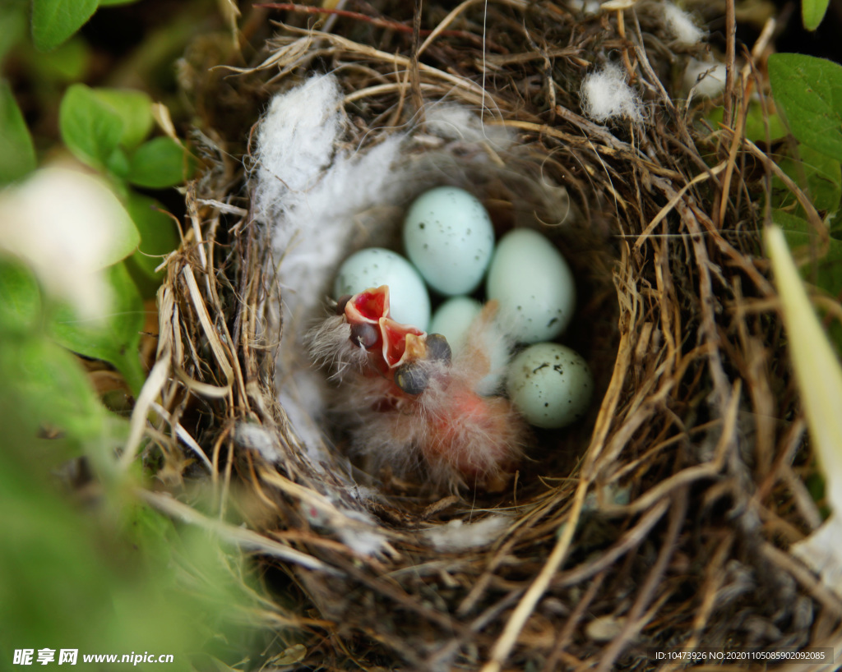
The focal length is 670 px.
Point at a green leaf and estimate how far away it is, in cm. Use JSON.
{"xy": [107, 330], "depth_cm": 8.8}
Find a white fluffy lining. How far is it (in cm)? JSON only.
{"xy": [609, 96], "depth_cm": 9.7}
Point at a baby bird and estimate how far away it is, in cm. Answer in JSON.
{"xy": [418, 394], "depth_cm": 10.5}
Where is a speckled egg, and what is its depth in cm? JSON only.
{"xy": [531, 286], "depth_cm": 10.5}
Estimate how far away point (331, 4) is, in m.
0.103
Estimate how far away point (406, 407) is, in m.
0.109
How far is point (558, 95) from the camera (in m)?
0.103
